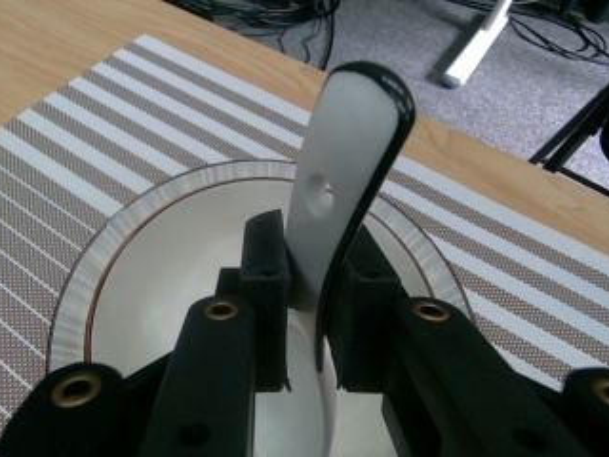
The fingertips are 4.1 inches off the table.
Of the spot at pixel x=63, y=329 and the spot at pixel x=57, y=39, the spot at pixel x=57, y=39 is lower.
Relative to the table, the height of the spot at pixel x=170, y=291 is 1.7 inches.
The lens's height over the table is 7.9 inches.
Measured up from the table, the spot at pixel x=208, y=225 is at 2.4 inches.
